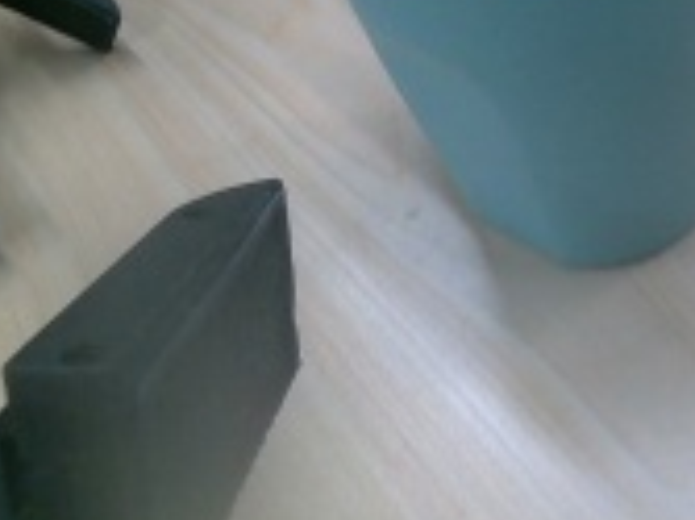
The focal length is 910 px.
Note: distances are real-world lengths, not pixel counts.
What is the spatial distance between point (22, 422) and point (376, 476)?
14.4 cm

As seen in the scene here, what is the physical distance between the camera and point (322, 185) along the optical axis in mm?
263

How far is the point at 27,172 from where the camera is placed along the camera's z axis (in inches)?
12.25

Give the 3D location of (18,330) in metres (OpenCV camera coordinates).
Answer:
(-0.086, 0.018, 0.272)

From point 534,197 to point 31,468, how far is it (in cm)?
13.7

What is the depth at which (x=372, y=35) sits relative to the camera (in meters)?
0.17

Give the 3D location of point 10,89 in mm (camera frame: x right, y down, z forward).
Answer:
(-113, -60, 339)

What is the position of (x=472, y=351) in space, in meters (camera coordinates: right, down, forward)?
(0.030, 0.022, 0.217)

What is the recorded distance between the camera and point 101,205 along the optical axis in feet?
0.95

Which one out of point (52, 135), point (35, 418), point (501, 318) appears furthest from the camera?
point (52, 135)

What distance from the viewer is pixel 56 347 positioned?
0.243 feet

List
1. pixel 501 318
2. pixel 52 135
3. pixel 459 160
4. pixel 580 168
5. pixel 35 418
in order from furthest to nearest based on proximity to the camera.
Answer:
pixel 52 135 → pixel 501 318 → pixel 459 160 → pixel 580 168 → pixel 35 418

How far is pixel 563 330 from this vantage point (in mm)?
210

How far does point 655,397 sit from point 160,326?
0.14m

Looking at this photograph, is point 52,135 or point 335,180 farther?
point 52,135

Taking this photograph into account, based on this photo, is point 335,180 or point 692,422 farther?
point 335,180

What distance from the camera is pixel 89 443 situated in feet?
0.24

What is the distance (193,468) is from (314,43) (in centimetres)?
23.7

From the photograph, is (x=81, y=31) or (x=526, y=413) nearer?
(x=526, y=413)

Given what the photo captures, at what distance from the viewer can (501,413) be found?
0.673 ft

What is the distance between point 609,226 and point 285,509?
95 millimetres

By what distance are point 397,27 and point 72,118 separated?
18.8cm

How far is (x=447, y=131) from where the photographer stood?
7.34 inches
